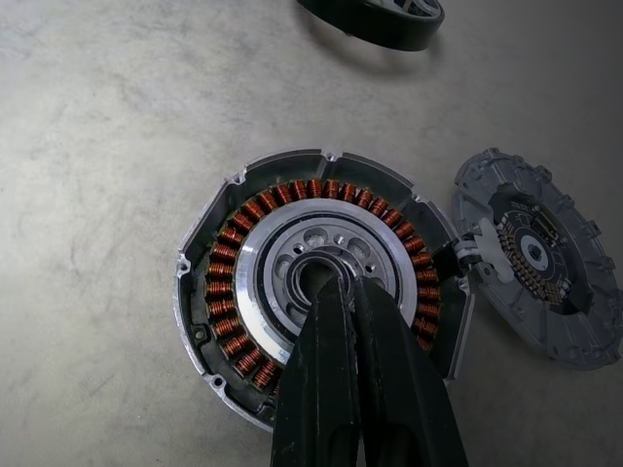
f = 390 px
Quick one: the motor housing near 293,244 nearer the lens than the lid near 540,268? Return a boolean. true
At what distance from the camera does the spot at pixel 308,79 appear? The camera is 19.2 centimeters from the spot at pixel 308,79.
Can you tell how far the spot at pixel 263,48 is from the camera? I'd estimate 19.5 centimeters.
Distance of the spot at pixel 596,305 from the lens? The depth is 15.1 centimeters.
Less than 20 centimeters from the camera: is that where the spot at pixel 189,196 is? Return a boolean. true
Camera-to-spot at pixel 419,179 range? It's 17.9 centimeters away.
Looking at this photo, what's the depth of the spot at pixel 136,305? Roughly 12.6 centimeters from the viewpoint.
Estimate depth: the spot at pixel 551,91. Estimated at 23.6 centimeters.
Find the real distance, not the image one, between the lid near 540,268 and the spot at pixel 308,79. roughly 13.7 centimeters
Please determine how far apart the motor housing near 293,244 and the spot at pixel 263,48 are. Approximately 12.7 centimeters.
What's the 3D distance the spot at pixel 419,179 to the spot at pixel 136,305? About 13.0 centimeters apart.
